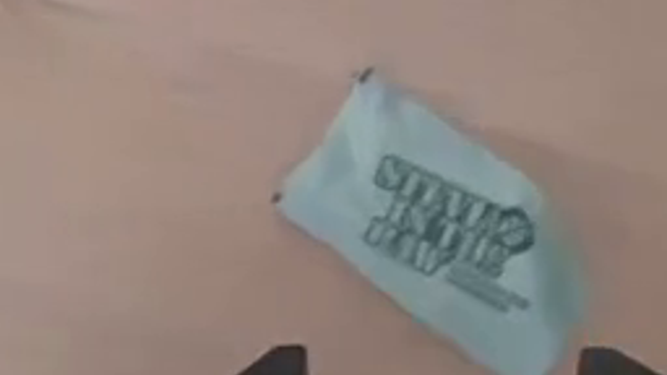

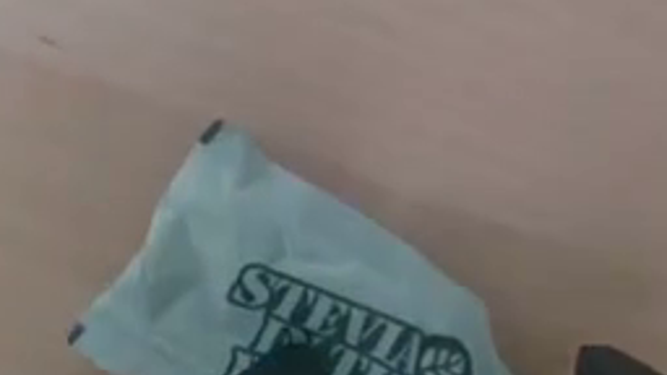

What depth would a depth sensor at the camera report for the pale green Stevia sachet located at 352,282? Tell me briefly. 9.7 cm.
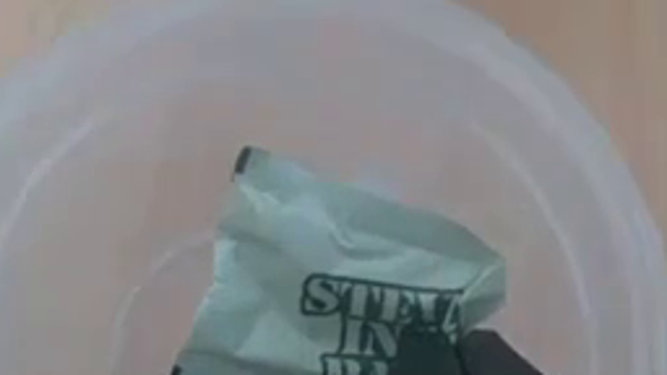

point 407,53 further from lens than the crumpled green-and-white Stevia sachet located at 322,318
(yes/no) Yes
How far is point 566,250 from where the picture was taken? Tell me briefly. Looks like 12.5 cm.
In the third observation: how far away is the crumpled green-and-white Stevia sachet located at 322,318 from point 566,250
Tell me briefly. About 4.0 cm apart.
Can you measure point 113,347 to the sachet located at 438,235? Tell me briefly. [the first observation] Looks like 6.6 cm.
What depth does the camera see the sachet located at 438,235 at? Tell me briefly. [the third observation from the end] Looks like 16.2 cm.
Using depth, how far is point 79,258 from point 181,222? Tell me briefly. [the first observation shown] 2.0 cm or so.
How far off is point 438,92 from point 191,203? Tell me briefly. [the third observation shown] They're about 5.9 cm apart.
